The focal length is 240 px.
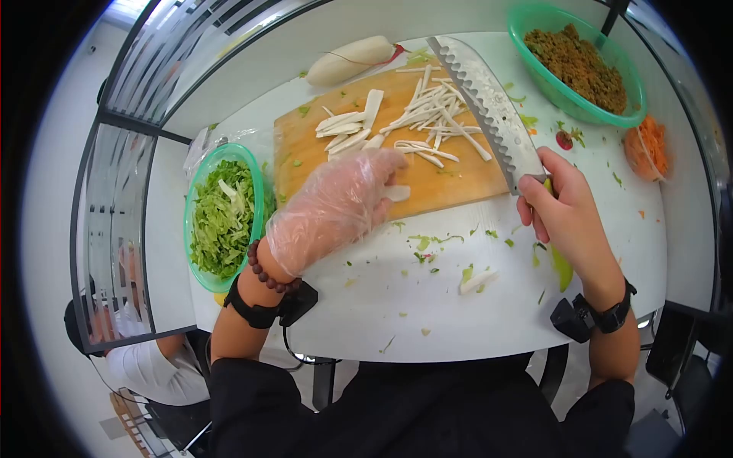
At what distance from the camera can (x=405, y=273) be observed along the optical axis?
0.285 metres

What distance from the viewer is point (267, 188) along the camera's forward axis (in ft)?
1.048

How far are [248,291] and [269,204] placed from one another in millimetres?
141

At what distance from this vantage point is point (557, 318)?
196 mm

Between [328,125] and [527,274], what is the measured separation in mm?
320

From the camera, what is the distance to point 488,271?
25.4cm

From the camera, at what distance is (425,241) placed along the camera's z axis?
0.916 feet

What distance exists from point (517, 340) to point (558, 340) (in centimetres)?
6.3

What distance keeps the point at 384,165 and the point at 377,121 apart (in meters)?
0.114

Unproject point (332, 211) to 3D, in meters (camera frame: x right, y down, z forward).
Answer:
(-0.040, -0.026, 0.196)

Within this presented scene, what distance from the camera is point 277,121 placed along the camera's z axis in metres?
0.338

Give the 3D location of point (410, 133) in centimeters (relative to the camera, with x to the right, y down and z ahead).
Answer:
(3.8, -13.6, 27.0)

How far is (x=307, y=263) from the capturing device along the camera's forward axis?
20.4 centimetres

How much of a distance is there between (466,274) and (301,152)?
283mm

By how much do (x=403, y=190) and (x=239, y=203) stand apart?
223mm

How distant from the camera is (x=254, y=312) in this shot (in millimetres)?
224

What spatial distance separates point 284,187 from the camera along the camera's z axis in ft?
1.069

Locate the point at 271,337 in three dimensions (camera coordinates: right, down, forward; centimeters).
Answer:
(-18.3, 16.1, 34.5)
